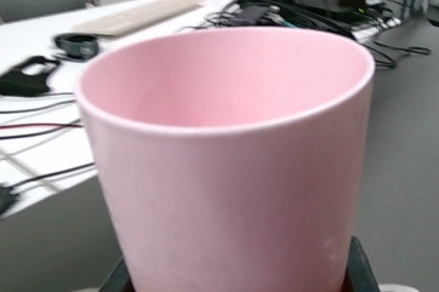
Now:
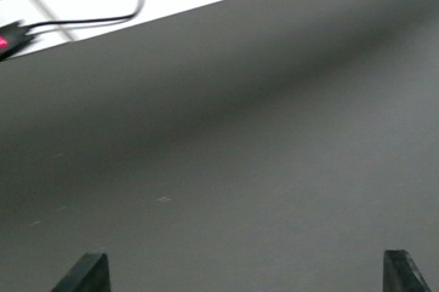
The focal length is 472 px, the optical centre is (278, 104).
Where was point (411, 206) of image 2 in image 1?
[422, 272]
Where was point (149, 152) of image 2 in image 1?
hidden
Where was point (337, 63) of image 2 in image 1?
hidden
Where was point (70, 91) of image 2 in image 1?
[65, 238]
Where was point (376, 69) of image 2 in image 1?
hidden
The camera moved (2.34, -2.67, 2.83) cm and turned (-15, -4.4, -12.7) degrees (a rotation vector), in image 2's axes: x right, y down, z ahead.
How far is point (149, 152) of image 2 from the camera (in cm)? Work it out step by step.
Same point in image 1: hidden, so can't triangulate
Estimated depth ≈ 46.9 cm
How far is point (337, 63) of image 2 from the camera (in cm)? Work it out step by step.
Same point in image 1: hidden, so can't triangulate
Estimated depth ≈ 64.9 cm
